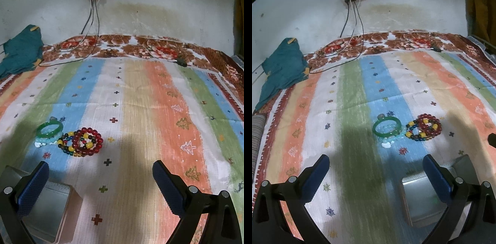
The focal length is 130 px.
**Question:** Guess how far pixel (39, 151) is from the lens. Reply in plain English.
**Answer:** The camera depth at pixel (39, 151) is 25.6 centimeters.

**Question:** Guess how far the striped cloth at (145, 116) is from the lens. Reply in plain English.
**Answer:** The camera depth at the striped cloth at (145, 116) is 34.0 centimeters.

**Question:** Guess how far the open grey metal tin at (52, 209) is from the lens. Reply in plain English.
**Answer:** The camera depth at the open grey metal tin at (52, 209) is 12.0 centimeters.

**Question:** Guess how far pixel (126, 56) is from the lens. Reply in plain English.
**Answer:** The camera depth at pixel (126, 56) is 67.3 centimeters.

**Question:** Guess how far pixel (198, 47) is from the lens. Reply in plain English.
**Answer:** The camera depth at pixel (198, 47) is 76.0 centimeters.

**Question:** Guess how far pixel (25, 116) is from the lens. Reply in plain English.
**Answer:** The camera depth at pixel (25, 116) is 33.3 centimeters.

